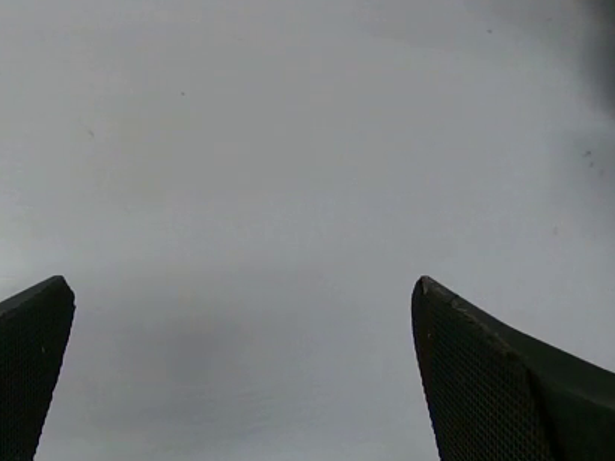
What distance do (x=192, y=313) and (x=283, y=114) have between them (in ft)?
0.488

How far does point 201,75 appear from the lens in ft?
1.239

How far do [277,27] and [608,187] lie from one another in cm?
34.1

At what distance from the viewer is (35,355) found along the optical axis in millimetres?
120

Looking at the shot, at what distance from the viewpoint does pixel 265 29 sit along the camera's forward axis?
0.406 m

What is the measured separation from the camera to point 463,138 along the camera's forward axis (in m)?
0.477

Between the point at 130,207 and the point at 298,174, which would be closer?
the point at 130,207

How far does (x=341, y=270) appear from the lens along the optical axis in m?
0.406

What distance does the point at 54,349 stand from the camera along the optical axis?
0.432ft

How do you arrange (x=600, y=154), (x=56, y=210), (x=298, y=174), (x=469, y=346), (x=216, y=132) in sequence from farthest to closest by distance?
(x=600, y=154) → (x=298, y=174) → (x=216, y=132) → (x=56, y=210) → (x=469, y=346)

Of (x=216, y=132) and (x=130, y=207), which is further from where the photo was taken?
(x=216, y=132)

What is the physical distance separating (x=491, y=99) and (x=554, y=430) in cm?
45.7

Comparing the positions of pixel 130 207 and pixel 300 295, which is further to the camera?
pixel 300 295

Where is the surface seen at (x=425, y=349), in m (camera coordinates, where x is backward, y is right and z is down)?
(-0.137, 0.027, 0.027)

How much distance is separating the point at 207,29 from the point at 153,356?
0.214 metres

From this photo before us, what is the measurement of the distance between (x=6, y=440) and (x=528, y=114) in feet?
1.633

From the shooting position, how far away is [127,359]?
13.04 inches

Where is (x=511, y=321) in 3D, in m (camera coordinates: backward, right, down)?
(-0.472, 0.158, 0.070)

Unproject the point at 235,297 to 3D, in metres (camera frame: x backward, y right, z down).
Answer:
(-0.367, -0.045, 0.042)

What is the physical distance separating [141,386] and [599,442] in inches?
11.87

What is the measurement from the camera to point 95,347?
324mm

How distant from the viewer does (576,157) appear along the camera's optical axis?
536 mm

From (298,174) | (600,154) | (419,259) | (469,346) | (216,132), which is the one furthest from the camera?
(600,154)
